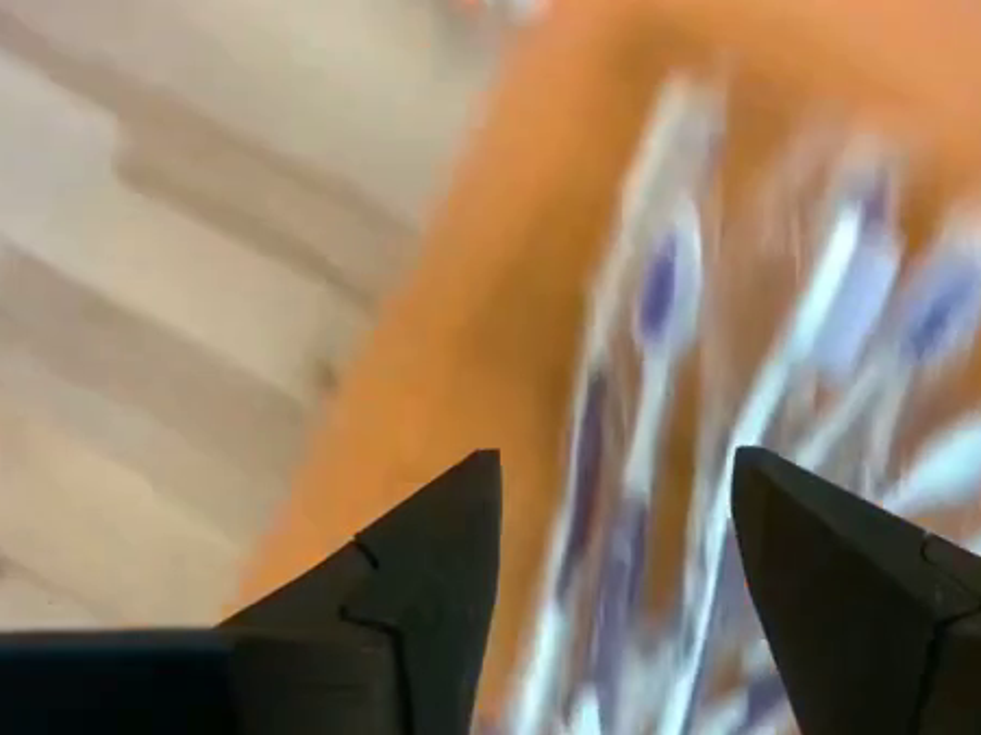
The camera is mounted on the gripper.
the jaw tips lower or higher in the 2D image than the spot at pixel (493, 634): higher
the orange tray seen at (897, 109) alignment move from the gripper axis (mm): 66 to the right, 53 up
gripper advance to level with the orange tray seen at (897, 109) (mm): 79
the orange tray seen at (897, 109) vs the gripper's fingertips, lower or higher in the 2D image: higher
